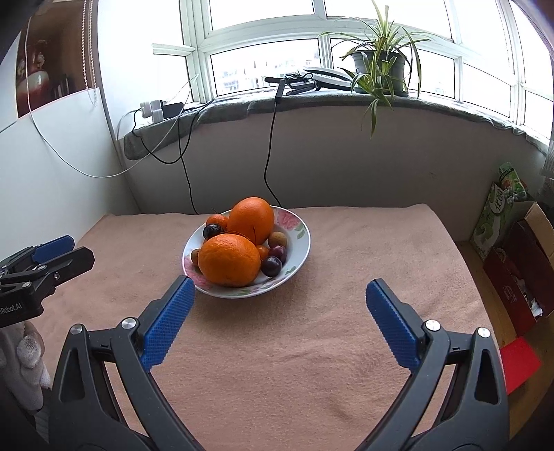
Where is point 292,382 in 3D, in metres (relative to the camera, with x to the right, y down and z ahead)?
(0.013, 0.153, 0.156)

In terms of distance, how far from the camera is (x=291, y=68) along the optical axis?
1.00 metres

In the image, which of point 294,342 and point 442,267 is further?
point 442,267

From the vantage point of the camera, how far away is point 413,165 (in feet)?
1.47

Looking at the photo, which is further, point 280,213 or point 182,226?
point 182,226

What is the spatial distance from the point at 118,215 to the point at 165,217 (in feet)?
0.96

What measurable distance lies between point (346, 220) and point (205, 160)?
1.205 feet

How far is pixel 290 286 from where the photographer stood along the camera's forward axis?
256mm

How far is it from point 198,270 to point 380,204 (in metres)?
0.46

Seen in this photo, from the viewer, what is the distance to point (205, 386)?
6.03 inches

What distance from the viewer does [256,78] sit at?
1062 millimetres

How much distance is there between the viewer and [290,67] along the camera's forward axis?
1000 millimetres

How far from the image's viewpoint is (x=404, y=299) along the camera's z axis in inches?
8.22

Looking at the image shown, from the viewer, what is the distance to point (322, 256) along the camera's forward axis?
0.29 meters

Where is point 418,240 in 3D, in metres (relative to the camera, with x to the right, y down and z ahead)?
(0.217, 0.034, 0.280)

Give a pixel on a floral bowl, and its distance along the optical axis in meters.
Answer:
[297, 239], 0.293 meters

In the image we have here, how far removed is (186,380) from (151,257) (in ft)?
0.78

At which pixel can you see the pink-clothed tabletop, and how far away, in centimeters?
(277, 347), 19.1 centimeters

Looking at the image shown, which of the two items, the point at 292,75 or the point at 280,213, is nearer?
the point at 280,213
